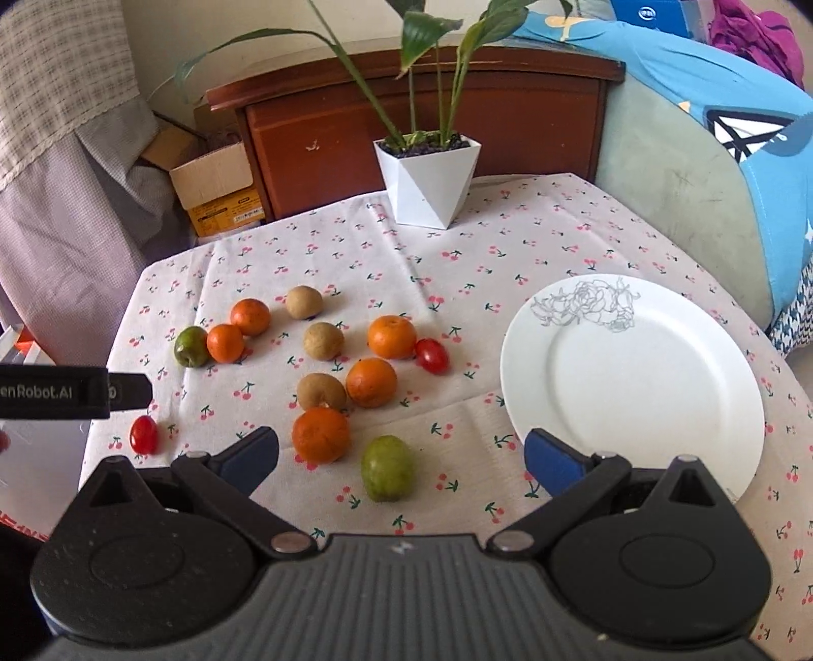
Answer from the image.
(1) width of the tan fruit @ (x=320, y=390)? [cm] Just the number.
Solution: 2.0
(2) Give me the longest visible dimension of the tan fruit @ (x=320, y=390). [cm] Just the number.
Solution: 3.0
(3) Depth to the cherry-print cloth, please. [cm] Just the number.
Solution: 34.8
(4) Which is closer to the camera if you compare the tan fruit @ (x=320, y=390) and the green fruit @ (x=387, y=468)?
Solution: green fruit
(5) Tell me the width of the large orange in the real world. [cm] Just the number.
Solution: 3.4
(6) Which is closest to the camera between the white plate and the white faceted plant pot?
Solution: white plate
